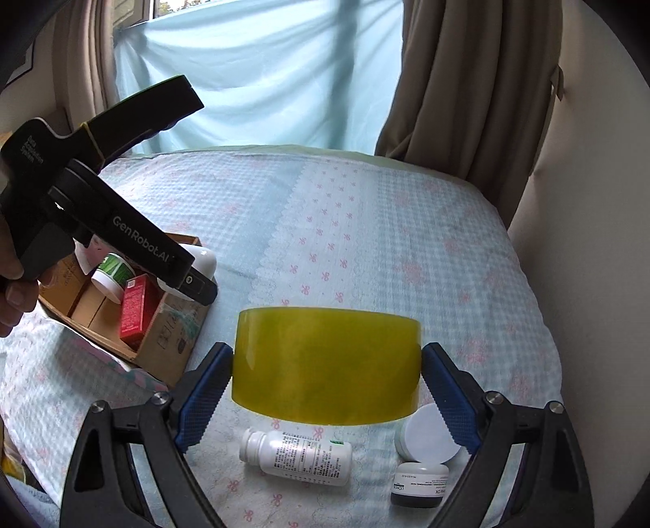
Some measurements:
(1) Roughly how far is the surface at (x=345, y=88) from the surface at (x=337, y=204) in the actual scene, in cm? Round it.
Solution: Estimated: 53 cm.
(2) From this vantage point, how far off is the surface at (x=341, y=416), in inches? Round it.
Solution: It's 3 in away.
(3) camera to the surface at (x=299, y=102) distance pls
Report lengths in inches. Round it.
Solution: The surface at (x=299, y=102) sits about 28 in away.
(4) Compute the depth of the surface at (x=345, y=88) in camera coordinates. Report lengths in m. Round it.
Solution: It's about 0.66 m away.
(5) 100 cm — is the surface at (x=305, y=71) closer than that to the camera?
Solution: Yes
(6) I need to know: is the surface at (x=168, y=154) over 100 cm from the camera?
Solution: No
